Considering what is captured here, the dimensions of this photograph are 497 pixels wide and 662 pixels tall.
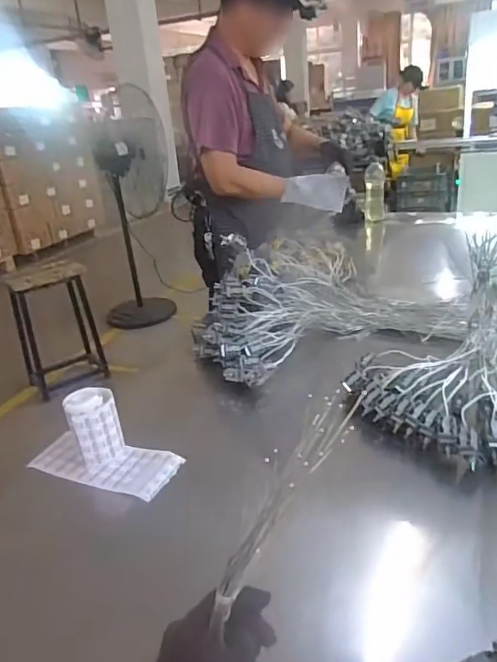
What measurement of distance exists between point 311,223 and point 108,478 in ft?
5.224

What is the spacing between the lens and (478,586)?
582 millimetres

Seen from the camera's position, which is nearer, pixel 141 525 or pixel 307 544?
pixel 307 544

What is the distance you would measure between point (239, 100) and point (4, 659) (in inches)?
54.56

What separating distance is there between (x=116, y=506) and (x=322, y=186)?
1.038 m

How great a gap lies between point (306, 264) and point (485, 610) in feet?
3.268

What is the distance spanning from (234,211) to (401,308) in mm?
687

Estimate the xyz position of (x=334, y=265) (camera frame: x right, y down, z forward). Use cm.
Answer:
(24.5, -18.8, 147.4)

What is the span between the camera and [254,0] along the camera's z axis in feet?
4.539

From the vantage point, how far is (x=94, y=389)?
0.849m

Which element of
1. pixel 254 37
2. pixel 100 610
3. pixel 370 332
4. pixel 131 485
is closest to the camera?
pixel 131 485

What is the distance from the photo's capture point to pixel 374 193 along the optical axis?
2.130 metres

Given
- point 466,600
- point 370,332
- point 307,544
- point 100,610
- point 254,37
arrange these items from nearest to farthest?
point 466,600 → point 307,544 → point 100,610 → point 370,332 → point 254,37

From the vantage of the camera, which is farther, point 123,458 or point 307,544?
point 123,458

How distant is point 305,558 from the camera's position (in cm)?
65.9

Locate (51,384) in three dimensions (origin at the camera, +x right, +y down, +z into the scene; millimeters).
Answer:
(-990, 269, 2605)

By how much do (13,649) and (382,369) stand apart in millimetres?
742

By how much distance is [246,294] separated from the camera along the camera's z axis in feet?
3.632

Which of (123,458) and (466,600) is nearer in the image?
(466,600)

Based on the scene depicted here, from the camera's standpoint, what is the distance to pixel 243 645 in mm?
452

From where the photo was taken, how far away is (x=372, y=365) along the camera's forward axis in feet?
3.143

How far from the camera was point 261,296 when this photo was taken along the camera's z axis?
3.781ft

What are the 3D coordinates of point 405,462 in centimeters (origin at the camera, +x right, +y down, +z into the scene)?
(24.4, 20.4, 80.0)
